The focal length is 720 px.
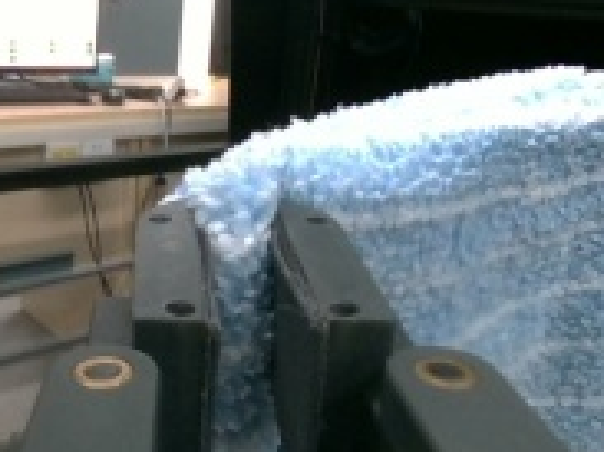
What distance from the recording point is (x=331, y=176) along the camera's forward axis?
0.118 m

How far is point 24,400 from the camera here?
5.478 ft

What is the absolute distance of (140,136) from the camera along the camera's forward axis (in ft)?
5.228

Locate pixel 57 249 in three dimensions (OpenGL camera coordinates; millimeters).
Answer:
(-554, -53, -1562)

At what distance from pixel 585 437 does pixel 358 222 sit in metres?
0.098

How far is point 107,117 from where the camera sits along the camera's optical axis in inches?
60.34

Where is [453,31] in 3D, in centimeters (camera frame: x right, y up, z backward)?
(27.8, 37.1, -144.0)

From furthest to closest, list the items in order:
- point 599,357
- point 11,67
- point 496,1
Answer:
point 11,67 → point 496,1 → point 599,357

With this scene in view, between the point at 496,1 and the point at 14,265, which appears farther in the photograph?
the point at 14,265

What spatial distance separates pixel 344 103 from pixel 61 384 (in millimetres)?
1534

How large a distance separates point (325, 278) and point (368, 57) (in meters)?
1.488

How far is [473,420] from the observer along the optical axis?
0.067m

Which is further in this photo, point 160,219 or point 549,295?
point 549,295

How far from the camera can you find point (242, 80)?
4.699 ft

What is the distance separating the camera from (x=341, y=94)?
5.102 ft

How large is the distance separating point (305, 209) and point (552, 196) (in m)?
0.072

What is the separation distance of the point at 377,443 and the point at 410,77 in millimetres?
1483

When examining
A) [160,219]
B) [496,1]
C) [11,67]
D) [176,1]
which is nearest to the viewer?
[160,219]

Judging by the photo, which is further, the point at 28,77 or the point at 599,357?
the point at 28,77

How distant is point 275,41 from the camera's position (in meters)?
1.454

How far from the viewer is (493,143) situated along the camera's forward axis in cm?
14.1

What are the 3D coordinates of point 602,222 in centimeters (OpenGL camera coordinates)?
(6.2, 0.1, -16.8)
